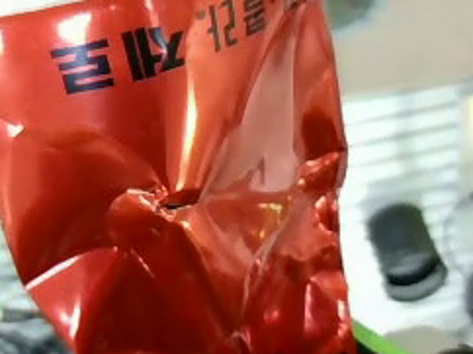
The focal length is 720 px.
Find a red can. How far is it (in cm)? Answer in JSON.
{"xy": [169, 194], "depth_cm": 9.2}
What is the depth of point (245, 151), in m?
0.10
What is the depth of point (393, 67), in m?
0.60
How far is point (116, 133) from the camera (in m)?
0.09
